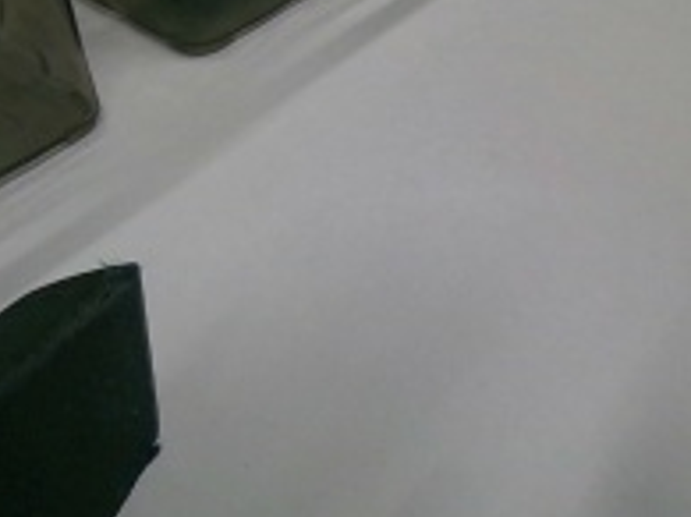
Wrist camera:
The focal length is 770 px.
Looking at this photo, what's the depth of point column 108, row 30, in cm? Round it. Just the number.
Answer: 24
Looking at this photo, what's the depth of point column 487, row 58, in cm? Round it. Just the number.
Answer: 23
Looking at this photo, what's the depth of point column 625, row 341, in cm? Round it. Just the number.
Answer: 16
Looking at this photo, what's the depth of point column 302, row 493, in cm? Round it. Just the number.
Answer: 15
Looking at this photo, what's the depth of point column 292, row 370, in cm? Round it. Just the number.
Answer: 16
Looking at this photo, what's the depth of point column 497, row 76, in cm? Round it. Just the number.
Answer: 23
